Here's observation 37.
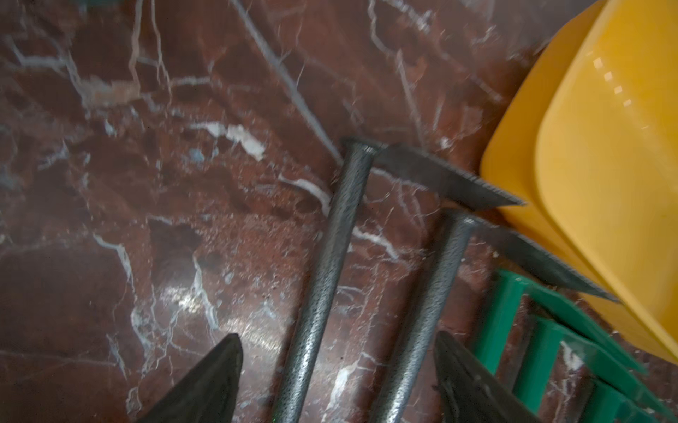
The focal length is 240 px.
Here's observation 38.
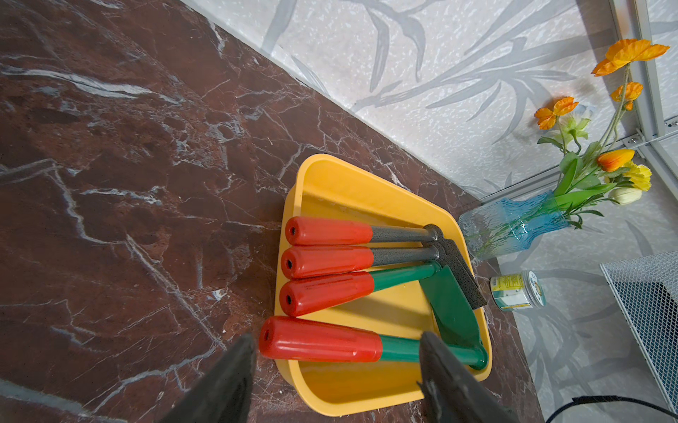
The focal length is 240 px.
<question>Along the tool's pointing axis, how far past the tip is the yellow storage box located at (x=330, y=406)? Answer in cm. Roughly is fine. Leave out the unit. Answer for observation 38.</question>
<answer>4</answer>
